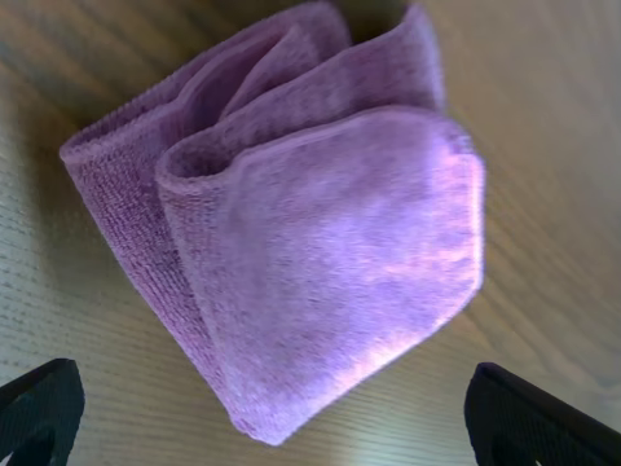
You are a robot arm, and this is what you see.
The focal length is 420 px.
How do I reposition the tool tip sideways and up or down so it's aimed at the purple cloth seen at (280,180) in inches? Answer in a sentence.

Correction is 0.2 inches right and 1.0 inches up.

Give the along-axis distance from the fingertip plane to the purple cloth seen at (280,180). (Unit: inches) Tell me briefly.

2.7 inches along the approach axis.

